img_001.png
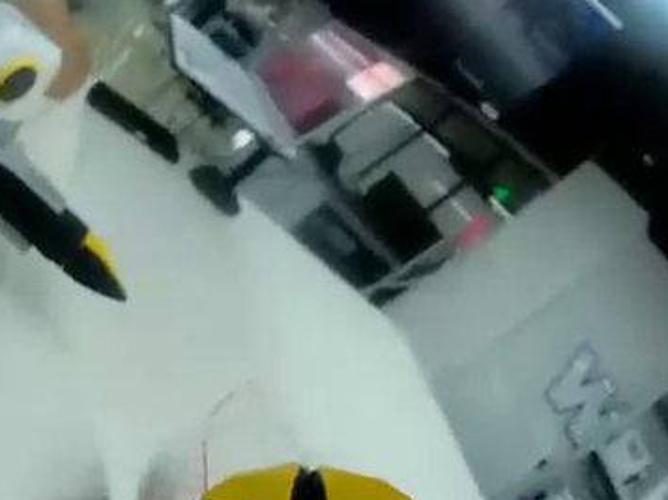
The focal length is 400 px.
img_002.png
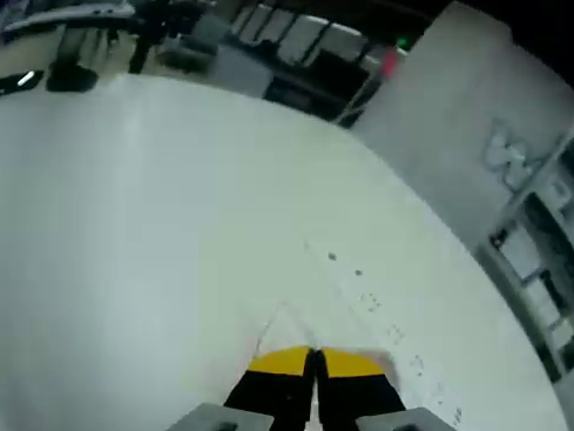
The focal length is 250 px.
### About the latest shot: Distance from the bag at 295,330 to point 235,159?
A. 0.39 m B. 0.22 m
B.

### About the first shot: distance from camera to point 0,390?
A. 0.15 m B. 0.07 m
A.

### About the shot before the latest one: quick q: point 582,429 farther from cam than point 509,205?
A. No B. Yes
A.

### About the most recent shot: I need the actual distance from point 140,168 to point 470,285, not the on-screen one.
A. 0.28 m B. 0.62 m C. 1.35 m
B.

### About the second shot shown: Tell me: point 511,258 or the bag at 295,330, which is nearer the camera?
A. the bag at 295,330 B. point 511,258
A.

